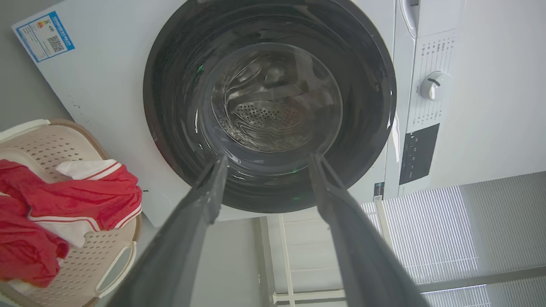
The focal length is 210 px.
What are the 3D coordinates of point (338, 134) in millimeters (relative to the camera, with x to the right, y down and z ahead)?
(149, -27, 457)

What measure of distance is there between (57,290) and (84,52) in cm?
45.4

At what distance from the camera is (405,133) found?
46.8cm

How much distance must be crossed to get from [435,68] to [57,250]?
83.7 cm

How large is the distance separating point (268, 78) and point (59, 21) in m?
0.413

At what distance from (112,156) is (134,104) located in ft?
0.586

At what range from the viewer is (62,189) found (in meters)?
0.375

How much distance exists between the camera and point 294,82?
17.46 inches

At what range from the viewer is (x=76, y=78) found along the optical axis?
0.425 metres

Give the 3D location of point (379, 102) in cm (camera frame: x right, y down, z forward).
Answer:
(20.4, -8.5, 39.1)

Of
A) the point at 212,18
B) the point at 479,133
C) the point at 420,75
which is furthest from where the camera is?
the point at 479,133

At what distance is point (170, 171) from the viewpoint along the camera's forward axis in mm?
548

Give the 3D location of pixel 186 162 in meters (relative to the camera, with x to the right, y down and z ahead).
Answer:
(-0.195, 0.036, 0.480)

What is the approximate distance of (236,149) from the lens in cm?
55.3

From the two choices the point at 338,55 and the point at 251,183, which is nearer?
the point at 338,55

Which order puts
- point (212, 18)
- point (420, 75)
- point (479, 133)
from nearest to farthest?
point (212, 18) < point (420, 75) < point (479, 133)

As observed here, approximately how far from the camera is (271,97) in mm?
476

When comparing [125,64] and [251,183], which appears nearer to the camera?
[125,64]

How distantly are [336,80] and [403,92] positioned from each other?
5.72 inches

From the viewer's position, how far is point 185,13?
329mm

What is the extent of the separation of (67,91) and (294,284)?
5.757 ft

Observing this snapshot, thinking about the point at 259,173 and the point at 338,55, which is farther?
the point at 259,173

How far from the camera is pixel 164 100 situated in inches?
16.15
